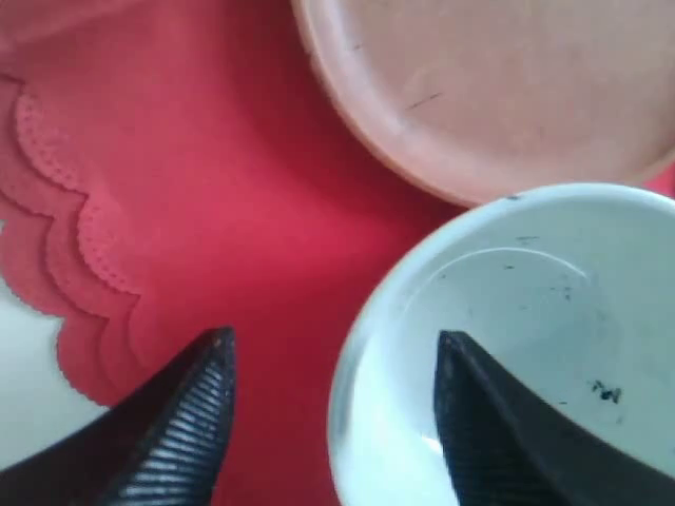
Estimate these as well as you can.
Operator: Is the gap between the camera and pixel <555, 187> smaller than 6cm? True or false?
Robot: False
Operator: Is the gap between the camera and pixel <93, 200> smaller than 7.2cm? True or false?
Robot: False
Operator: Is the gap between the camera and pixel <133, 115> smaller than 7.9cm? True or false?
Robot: False
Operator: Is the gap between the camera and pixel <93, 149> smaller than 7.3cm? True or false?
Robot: False
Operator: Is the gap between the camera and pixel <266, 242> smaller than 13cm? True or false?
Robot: False
